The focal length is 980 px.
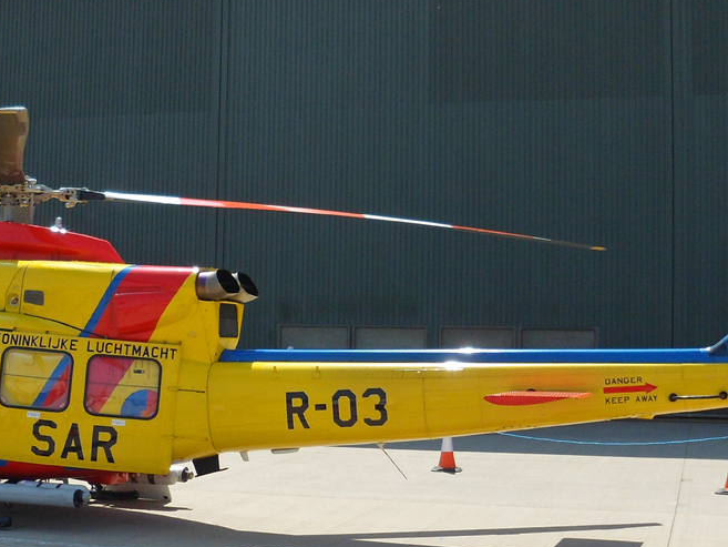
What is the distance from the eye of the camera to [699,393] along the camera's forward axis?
27.3ft

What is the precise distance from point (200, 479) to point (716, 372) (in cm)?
694

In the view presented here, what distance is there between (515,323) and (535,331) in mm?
462

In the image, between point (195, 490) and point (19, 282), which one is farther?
point (195, 490)

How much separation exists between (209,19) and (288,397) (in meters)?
16.5

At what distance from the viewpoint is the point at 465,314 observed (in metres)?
21.9

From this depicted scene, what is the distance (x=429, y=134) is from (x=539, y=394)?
46.9 feet

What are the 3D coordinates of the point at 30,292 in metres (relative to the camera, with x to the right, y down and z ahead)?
(-3.31, 0.19, 9.50)

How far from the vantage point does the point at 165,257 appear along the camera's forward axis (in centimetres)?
2334

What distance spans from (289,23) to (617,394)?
16686 mm

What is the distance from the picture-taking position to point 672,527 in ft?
31.9

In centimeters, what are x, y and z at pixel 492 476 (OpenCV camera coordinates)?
(172, 273, 1319)

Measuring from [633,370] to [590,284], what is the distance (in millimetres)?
13290

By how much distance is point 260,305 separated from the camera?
23092 millimetres

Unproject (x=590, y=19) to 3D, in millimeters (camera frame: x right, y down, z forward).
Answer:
(4916, -5536, 21748)

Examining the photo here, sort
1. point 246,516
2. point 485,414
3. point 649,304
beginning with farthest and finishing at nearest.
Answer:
point 649,304 → point 246,516 → point 485,414

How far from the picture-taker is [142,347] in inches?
364

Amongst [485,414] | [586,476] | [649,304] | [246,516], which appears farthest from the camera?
[649,304]

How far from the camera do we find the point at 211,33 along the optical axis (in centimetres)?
2335

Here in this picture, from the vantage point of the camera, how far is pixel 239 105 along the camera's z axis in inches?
909

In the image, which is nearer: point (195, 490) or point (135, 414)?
point (135, 414)

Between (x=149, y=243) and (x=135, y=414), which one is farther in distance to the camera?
(x=149, y=243)

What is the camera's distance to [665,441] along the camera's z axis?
18.1 meters
